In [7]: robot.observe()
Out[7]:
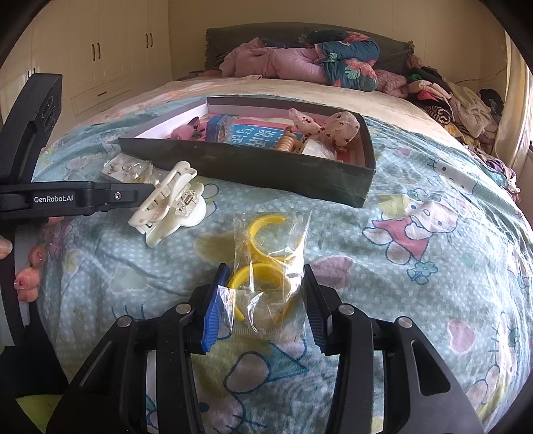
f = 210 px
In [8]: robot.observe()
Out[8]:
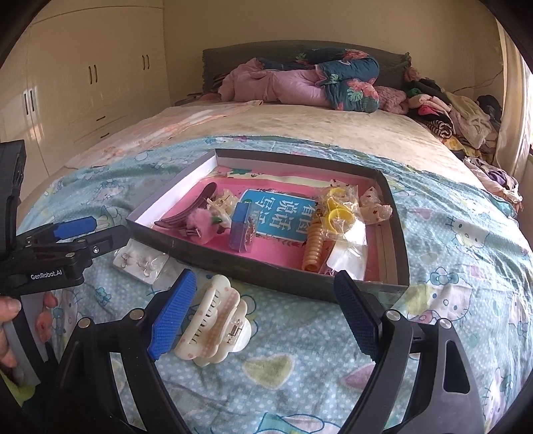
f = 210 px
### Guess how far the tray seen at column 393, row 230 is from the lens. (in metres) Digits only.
0.20

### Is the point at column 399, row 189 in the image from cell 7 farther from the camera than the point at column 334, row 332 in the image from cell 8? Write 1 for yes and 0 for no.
1

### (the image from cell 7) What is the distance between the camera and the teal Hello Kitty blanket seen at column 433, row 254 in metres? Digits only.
0.12

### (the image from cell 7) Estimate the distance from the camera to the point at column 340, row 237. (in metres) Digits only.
0.14

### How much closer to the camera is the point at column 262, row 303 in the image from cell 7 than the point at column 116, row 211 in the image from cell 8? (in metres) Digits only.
0.17

